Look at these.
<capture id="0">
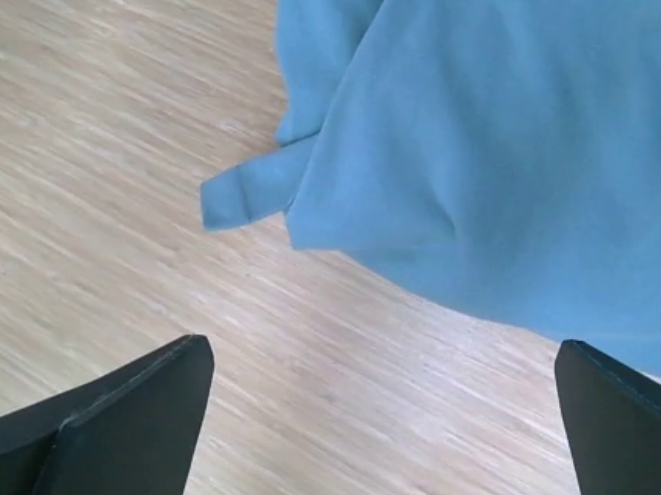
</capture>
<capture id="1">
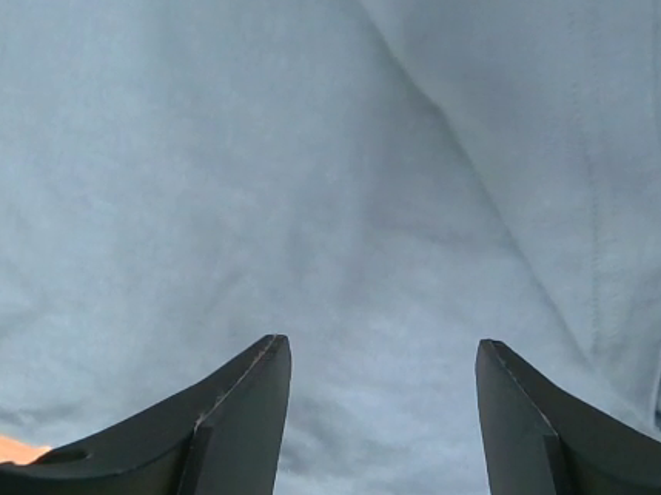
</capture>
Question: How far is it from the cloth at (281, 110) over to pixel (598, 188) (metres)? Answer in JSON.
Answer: {"result_m": 0.11}

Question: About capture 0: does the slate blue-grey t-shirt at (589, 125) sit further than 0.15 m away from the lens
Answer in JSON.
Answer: {"result": true}

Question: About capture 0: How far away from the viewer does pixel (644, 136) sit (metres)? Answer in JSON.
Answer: {"result_m": 0.26}

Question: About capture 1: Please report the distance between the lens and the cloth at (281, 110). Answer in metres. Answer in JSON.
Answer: {"result_m": 0.22}

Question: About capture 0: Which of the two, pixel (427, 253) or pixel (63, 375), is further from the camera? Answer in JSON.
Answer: {"result": "pixel (63, 375)"}

